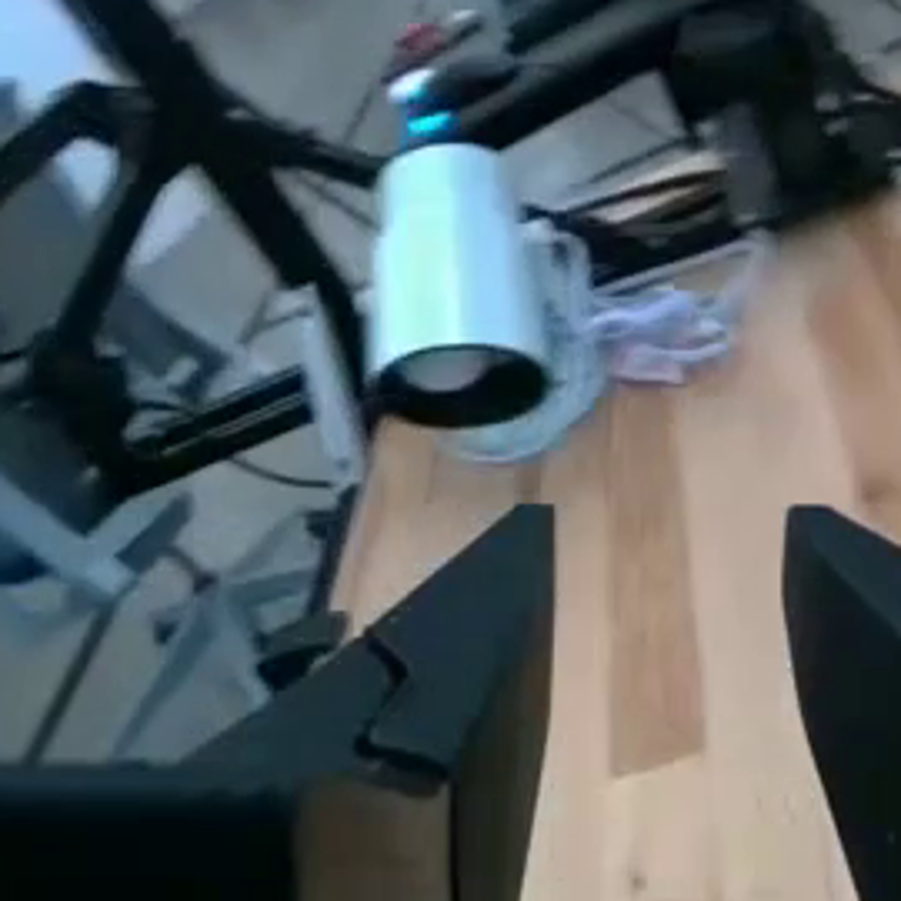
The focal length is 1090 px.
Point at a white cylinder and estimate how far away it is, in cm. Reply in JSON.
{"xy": [458, 312], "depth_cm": 61.4}
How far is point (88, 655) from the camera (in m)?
2.430
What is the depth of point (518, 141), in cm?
112.7
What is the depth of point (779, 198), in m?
0.752
